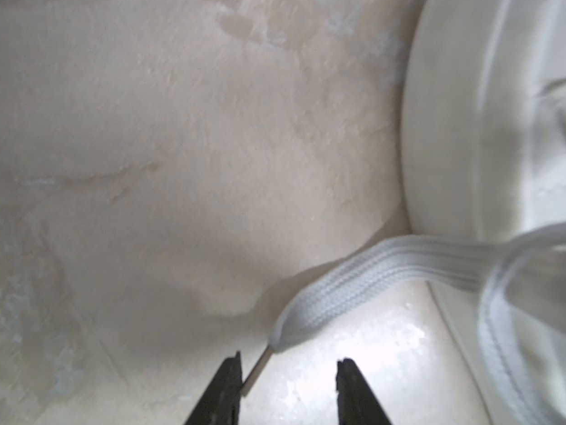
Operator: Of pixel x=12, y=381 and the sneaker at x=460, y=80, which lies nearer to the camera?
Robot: The nearer one is the sneaker at x=460, y=80.
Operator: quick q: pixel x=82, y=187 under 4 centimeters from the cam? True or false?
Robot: false
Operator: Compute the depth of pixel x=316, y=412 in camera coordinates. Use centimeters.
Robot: The camera is 12.1 centimeters from pixel x=316, y=412.
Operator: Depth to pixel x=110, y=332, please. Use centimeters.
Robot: Somewhere near 11.2 centimeters.
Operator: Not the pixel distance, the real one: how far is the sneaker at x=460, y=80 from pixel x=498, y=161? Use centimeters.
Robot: Just about 2.3 centimeters.
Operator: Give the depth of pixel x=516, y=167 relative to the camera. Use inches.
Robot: Pixel x=516, y=167 sits about 2.9 inches away.
